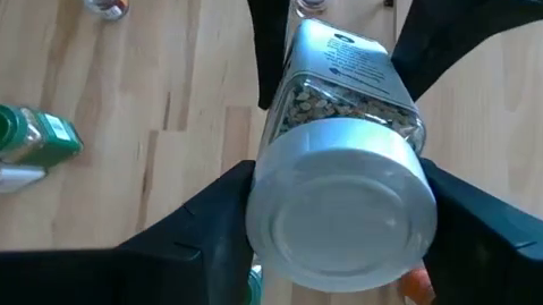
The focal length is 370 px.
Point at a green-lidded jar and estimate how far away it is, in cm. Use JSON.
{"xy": [22, 134], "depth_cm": 32.9}
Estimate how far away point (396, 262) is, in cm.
8.8
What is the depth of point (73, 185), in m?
0.41
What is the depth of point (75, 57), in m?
0.44
